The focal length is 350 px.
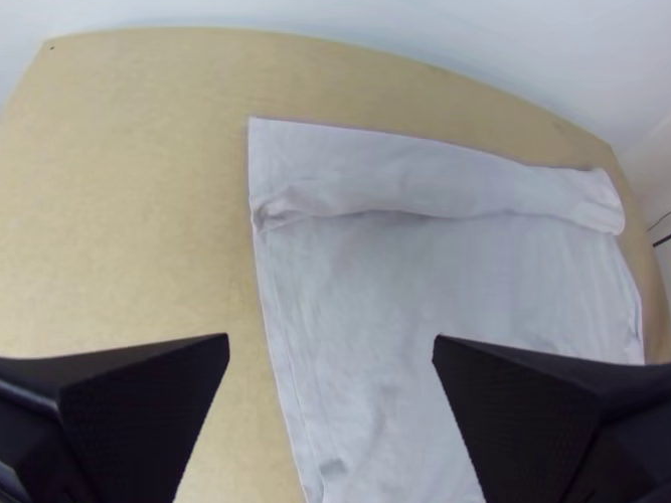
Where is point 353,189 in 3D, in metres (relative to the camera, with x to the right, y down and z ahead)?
(0.017, -0.059, 0.330)

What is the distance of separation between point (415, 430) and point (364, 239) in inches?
6.91

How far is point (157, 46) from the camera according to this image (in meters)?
0.330

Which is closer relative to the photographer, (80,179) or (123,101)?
(80,179)

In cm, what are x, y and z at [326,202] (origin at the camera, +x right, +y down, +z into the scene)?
(-0.8, -4.5, 31.7)

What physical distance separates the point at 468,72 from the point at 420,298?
18.00 inches

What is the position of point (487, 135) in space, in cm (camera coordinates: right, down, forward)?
(22.2, -17.0, 45.5)

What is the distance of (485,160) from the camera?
0.415 meters

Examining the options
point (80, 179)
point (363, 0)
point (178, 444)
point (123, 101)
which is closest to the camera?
point (178, 444)

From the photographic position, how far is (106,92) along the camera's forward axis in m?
0.287

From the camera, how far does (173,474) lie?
0.065 metres

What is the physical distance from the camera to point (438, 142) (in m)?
0.400

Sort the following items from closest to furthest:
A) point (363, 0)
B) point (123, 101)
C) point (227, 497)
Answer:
point (227, 497), point (123, 101), point (363, 0)

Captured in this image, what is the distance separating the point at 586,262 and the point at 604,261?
70 mm

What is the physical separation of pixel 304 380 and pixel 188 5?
45.9cm

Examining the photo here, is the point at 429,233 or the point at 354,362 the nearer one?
the point at 354,362

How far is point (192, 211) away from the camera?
27.4cm

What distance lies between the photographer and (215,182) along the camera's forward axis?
29.1cm

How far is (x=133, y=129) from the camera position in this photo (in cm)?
28.3

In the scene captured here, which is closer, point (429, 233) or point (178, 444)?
point (178, 444)

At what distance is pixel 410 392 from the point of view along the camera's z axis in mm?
274

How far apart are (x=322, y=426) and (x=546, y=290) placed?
1.043ft

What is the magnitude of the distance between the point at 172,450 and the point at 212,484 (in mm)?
187
